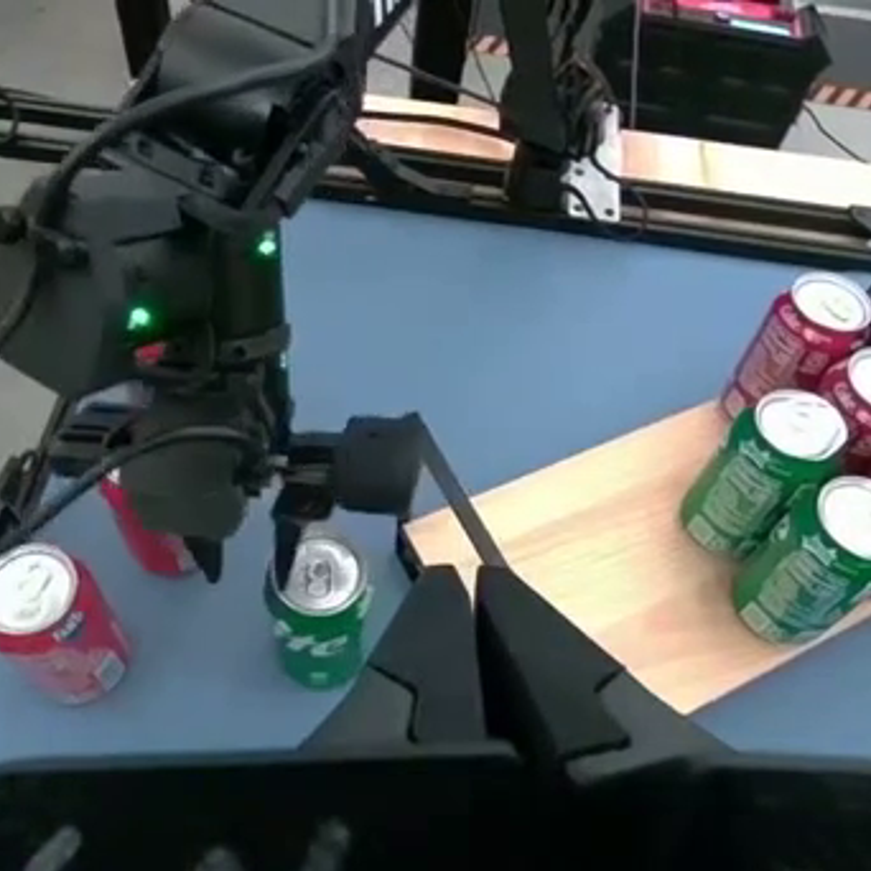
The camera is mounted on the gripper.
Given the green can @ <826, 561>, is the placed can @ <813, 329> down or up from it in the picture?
up
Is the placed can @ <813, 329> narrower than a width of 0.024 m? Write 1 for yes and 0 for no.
0
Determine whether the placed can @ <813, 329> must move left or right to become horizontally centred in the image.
left
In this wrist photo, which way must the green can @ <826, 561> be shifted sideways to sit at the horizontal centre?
left
